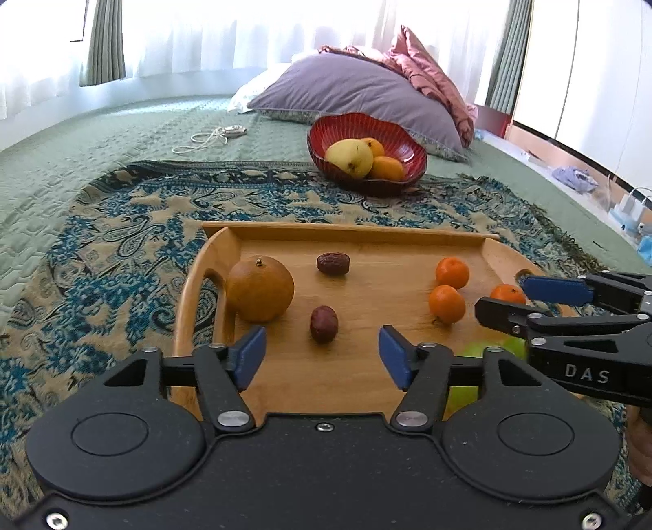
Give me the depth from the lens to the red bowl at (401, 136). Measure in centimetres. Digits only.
55.1
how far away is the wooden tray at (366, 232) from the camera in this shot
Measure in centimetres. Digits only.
33.2
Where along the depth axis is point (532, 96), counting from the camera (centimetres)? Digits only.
117.3
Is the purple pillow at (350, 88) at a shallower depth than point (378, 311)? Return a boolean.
False
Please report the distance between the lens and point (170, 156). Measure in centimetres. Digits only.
54.0
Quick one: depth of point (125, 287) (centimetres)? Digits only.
23.5
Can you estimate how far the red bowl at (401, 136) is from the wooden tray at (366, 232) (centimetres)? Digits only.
32.1
